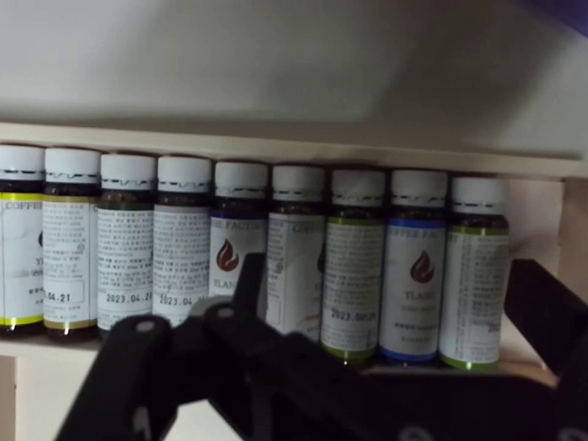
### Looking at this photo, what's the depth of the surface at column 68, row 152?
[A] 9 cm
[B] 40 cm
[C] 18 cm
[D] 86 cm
[C]

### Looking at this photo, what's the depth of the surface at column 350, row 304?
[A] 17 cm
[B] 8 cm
[A]

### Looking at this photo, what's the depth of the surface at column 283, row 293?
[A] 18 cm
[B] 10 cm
[A]

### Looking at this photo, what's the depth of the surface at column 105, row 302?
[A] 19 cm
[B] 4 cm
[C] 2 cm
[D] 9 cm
[A]

